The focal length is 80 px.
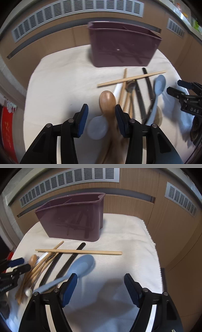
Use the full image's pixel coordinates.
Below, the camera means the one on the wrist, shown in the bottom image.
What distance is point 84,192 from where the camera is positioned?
9.03 inches

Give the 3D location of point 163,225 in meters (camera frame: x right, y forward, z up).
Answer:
(0.310, 0.274, 0.136)

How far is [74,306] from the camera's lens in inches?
4.21

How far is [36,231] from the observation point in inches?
10.09

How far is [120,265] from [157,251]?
1.435ft

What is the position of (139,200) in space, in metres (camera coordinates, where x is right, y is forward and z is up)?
(0.151, 0.217, 0.205)

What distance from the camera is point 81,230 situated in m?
0.17

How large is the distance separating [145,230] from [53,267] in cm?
27.7

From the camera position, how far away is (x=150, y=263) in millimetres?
145

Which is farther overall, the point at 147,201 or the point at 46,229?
the point at 147,201

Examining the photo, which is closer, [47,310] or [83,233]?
[47,310]

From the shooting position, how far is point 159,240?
13.67 inches

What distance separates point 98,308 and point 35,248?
0.26m

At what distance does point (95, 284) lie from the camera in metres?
0.13

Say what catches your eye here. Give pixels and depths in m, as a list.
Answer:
- blue spoon (81, 266): 0.141 m
- long chopstick (78, 251): 0.170 m
- white cloth (126, 231): 0.210 m

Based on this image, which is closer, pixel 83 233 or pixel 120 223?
pixel 83 233

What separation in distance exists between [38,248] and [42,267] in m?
0.09

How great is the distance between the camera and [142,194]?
199 millimetres
